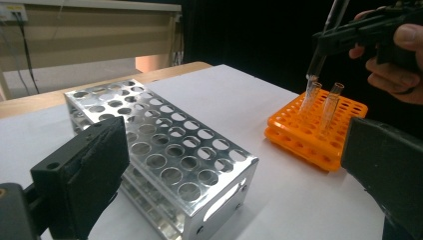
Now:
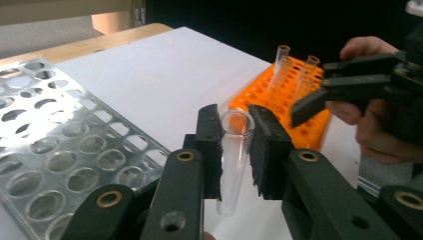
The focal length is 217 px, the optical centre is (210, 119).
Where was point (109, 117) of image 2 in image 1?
[183, 117]
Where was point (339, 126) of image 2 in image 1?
hidden
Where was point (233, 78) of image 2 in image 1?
[268, 105]
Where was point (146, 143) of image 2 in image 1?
[211, 135]
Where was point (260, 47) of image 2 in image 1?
[288, 85]
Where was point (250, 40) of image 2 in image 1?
[278, 79]
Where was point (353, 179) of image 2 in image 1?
hidden
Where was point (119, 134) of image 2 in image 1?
[193, 128]
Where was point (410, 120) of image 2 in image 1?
out of view
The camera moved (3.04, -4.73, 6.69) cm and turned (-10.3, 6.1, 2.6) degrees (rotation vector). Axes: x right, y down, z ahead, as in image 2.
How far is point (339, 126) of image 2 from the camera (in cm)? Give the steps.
Same point in image 1: hidden, so can't triangulate
Depth ≈ 37.5 cm
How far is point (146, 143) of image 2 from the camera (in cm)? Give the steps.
Same point in image 1: (211, 135)
Lens distortion: small
Without the rotation = (211, 135) rotated by (10.3, -6.1, -2.6) degrees = (188, 96)
Parallax in y = 96 - 143 = -47 px
Pixels from centre = 96 - 119 = -23 px
Depth = (focal length * move down - pixels from centre * move ahead) / parallax = (217 * (-4.73) - (-23) * 6.69) / (-47) = (-1026.41 - (-153.87)) / (-47) = -872.54 / (-47) = 18.6 cm
